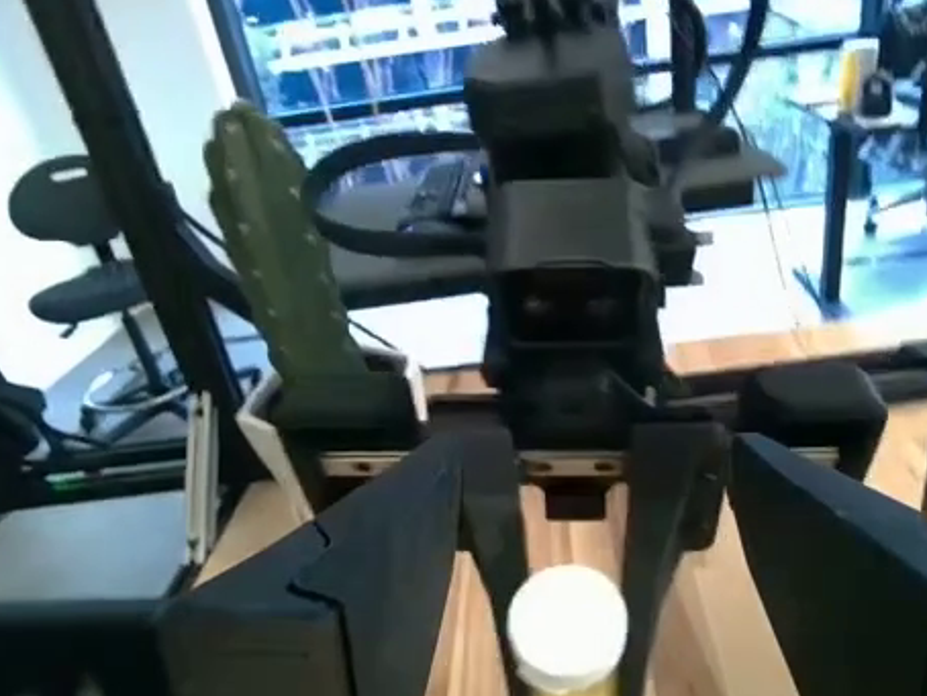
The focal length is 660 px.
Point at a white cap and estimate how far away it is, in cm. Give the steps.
Location: (566, 621)
Edge pixels: (509, 629), (625, 629)
Span in the image = 625 - 509 = 116 px
Physical span ≈ 2.6 cm
Depth = focal length * physical span / span in the image = 660 * 2.6 / 116 = 14.8 cm
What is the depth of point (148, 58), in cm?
300.4
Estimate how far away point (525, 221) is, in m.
0.216
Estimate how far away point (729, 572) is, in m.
0.487
